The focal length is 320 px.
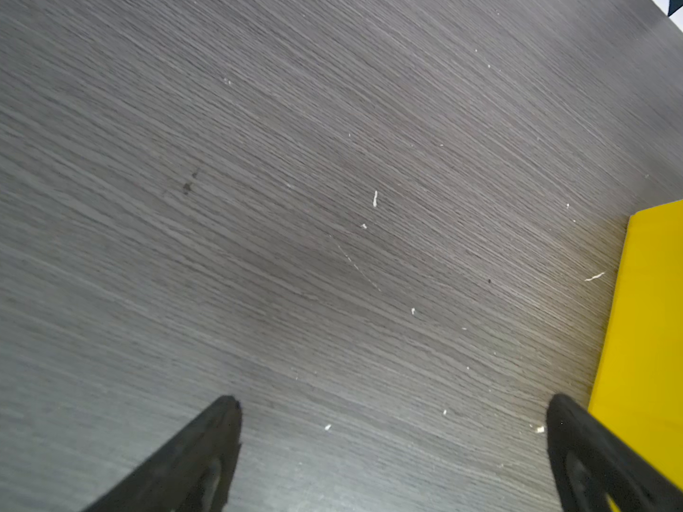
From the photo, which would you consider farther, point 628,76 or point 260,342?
point 628,76

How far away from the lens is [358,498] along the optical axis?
16.4 cm

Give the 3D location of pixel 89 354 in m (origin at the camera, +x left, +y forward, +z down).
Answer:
(0.104, 0.148, 0.038)

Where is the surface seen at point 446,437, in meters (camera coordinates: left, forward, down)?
(-0.061, 0.179, 0.097)

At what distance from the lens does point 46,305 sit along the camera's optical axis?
148mm

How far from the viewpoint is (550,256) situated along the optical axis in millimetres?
216

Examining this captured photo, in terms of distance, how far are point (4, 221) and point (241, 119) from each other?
10.5 cm

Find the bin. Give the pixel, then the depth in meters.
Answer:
(676,307), 0.178 meters

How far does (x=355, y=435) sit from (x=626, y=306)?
213 mm

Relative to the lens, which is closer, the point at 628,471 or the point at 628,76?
the point at 628,471

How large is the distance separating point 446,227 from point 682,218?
177 millimetres

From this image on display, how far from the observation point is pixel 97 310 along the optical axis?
0.151m

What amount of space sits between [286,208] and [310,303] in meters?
0.050

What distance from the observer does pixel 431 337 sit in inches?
7.30

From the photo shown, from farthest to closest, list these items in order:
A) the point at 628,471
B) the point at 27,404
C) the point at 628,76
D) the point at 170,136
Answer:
the point at 628,76 → the point at 170,136 → the point at 27,404 → the point at 628,471

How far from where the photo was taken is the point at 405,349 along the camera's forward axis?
0.592ft

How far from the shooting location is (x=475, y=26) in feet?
0.760

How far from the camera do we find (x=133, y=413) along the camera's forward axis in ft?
0.488
